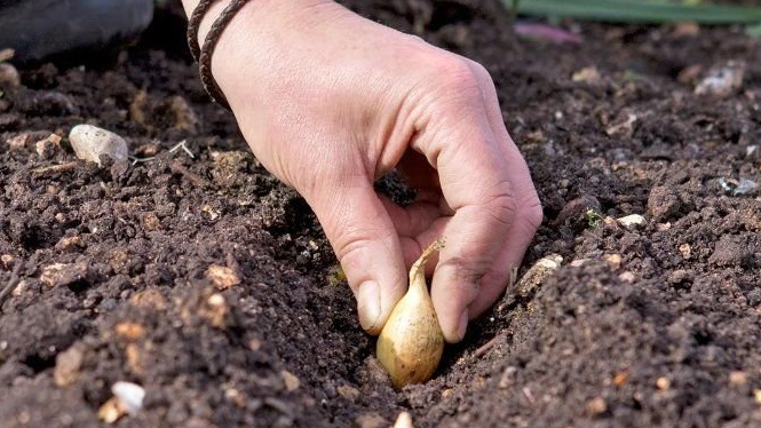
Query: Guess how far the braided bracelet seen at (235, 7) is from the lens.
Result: 53.9 centimeters, roughly.
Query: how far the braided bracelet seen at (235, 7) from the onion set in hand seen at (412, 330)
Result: 10.7 centimeters
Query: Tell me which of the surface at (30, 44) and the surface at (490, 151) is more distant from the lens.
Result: The surface at (30, 44) is further away.
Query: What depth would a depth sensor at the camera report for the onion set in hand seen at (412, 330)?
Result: 49.9 centimeters from the camera.
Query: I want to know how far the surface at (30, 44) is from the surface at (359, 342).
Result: ~18.7 centimeters
